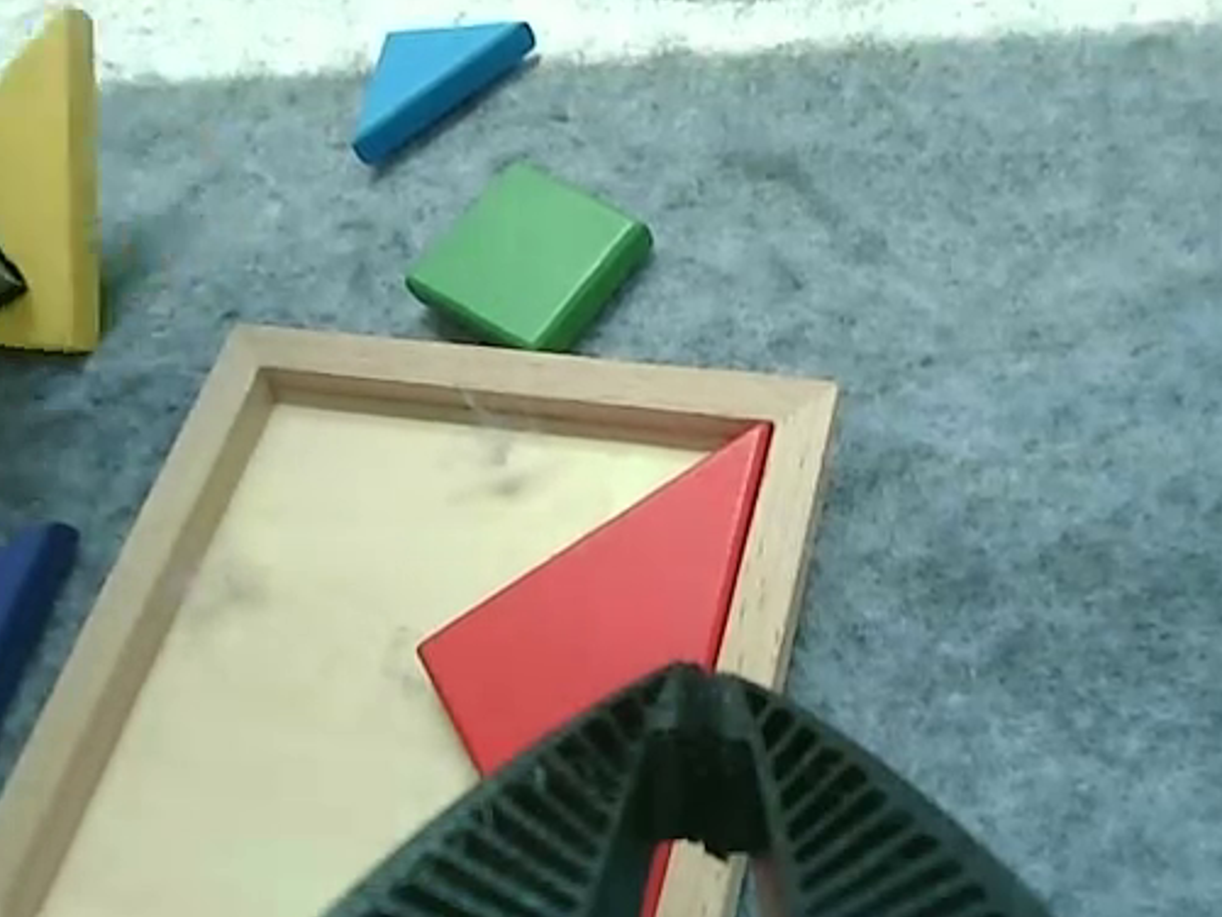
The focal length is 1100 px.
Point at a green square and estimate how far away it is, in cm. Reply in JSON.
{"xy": [528, 267], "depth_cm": 21.0}
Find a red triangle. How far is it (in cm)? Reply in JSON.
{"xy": [630, 598], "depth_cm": 17.4}
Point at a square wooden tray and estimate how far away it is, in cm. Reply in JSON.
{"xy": [245, 737], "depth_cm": 18.1}
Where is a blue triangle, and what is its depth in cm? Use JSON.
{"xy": [430, 71], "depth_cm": 24.0}
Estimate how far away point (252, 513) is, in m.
0.201
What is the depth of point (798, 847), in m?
0.095
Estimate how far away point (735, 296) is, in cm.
21.1
